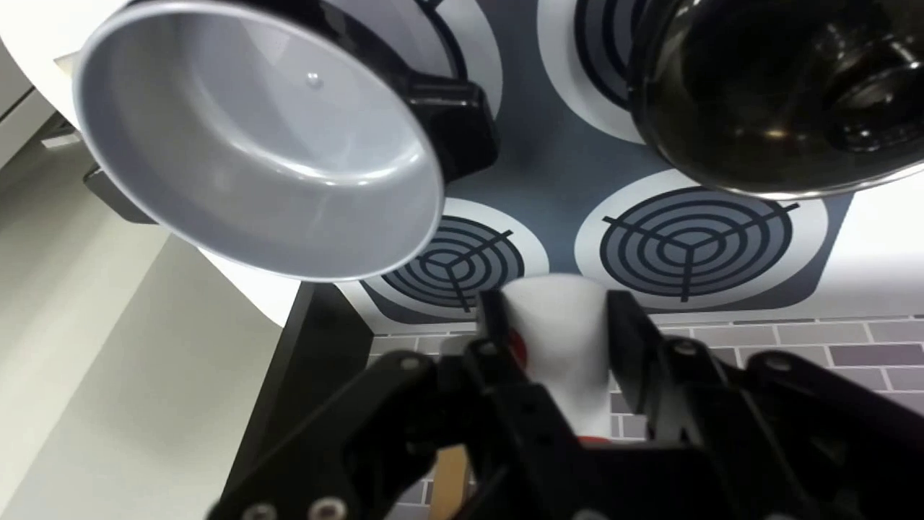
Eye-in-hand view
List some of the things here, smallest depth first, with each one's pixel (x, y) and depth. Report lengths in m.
1. black metal pot: [766, 99], 0.161 m
2. gray cooking pot: [282, 137], 0.248 m

